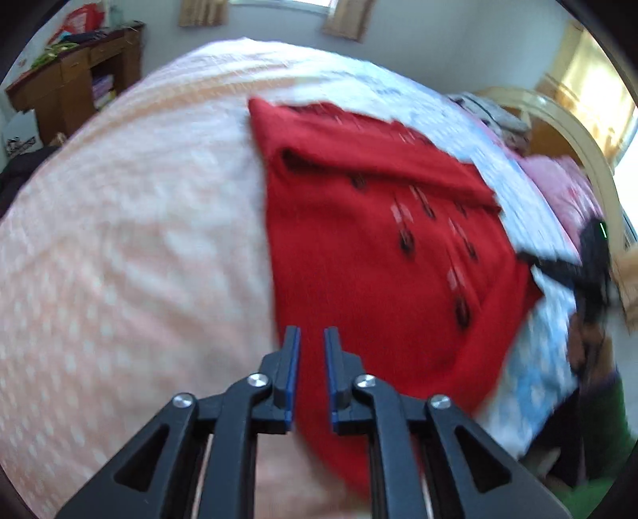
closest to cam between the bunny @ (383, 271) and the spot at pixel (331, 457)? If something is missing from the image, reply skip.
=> skip
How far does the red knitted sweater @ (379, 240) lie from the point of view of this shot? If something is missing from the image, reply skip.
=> From the viewpoint of this photo, the red knitted sweater @ (379, 240) is 197 millimetres away.
